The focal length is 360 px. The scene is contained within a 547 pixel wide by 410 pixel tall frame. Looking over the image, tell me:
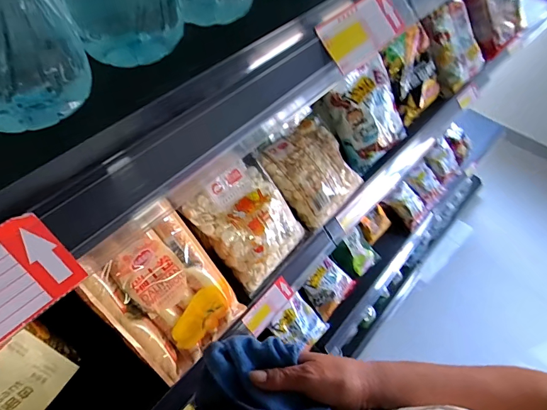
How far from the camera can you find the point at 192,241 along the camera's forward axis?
461mm

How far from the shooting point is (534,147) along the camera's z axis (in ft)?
7.082

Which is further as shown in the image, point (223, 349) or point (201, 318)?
point (201, 318)

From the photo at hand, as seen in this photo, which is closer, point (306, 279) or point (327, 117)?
point (327, 117)

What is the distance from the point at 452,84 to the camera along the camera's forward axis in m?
0.852

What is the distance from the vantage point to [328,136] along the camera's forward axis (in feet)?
2.088

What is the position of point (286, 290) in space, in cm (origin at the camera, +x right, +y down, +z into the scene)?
(2.1, 13.7, 57.1)

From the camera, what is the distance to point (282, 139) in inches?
24.13

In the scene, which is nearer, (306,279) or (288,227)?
(288,227)

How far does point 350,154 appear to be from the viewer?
693 mm

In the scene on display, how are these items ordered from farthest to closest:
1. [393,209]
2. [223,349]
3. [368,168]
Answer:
1. [393,209]
2. [368,168]
3. [223,349]

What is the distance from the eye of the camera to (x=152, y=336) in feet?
1.429

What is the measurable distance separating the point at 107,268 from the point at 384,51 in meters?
0.638

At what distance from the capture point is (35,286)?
0.496 feet

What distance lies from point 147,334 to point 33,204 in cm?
32.2

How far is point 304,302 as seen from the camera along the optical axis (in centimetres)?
104.6

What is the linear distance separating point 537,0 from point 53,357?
5.880ft

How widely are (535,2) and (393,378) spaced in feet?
5.181

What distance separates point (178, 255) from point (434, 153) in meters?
1.271

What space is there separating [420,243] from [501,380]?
3.812 ft

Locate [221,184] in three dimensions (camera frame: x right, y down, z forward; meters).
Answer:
(-0.075, -0.030, 0.523)

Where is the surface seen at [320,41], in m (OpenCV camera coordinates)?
(0.033, -0.114, 0.250)

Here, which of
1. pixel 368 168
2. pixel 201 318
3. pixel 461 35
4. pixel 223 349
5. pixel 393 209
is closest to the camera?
pixel 223 349
